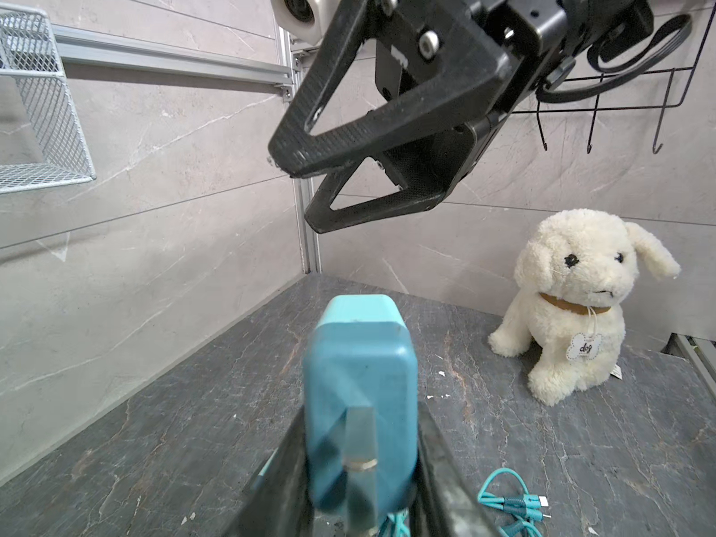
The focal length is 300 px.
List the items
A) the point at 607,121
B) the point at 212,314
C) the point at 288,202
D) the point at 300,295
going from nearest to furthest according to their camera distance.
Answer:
the point at 607,121
the point at 212,314
the point at 300,295
the point at 288,202

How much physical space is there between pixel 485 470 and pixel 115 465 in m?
0.412

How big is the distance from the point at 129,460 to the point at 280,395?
0.567 ft

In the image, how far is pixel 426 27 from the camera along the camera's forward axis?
9.8cm

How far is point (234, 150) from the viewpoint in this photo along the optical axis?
56.1 centimetres

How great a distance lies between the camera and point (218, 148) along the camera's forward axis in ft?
1.743

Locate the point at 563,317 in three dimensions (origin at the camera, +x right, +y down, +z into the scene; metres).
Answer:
(0.258, 0.056, 0.373)

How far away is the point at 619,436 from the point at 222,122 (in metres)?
0.713

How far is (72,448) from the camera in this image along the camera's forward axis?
378 mm

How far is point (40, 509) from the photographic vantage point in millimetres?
321

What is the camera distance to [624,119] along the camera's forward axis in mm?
420

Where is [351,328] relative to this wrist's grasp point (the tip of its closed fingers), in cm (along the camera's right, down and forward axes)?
(-0.3, -3.2, -1.5)

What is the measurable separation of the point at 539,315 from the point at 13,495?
62.8 cm

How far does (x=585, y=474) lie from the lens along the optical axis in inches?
12.40

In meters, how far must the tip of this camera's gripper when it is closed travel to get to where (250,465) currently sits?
0.319

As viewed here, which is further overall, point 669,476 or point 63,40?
point 63,40

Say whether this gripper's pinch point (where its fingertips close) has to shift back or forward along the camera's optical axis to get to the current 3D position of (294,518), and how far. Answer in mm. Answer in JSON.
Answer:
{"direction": "back", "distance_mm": 28}

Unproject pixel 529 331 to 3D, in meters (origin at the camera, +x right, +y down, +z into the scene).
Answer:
(0.253, 0.086, 0.441)

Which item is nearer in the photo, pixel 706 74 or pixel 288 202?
pixel 706 74

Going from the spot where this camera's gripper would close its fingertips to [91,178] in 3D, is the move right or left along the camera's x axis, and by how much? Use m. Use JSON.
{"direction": "left", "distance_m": 0.262}

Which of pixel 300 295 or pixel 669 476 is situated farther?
pixel 300 295

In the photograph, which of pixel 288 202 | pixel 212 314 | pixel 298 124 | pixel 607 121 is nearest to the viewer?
pixel 298 124

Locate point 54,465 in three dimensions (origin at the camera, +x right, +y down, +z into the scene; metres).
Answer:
(-0.347, 0.209, 0.362)

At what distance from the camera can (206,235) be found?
0.541 metres

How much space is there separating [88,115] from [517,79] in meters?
0.489

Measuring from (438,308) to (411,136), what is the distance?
521 mm

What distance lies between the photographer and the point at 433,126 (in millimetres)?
103
